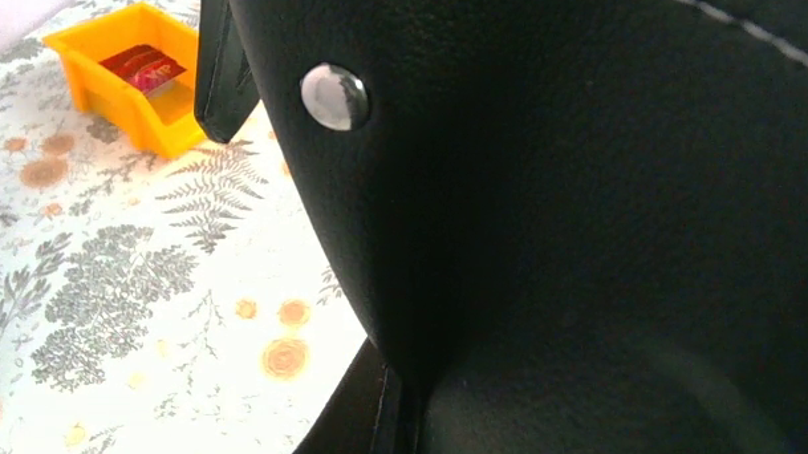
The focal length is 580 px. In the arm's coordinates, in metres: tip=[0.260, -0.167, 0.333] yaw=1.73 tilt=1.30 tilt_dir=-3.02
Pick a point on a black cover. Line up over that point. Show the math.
Black cover: at (641, 203)
Spot straight below the gripper: (430, 366)
Offset right in the image ≈ 0.011 m
Offset up in the image ≈ -0.015 m (measured parallel to the ground, though from here the point appears above the landing spot)
Image right, in the arm's axes = (cos(yaw), sin(yaw)) = (cos(1.73), sin(1.73)) = (-0.159, 0.987)
Image up, in the arm's axes = (-sin(yaw), cos(yaw)) = (-0.987, -0.159)
Move = offset right × image right + offset up × image up = 0.011 × (-0.159, 0.987) + (-0.015) × (-0.987, -0.159) = (0.013, 0.013) m
New position = tip + move = (0.260, -0.167) + (0.013, 0.013) = (0.273, -0.154) m
Distance to move = √(0.013² + 0.013²) = 0.018 m
Lined up before the move (within 0.02 m)? 0.018 < 0.02, so yes
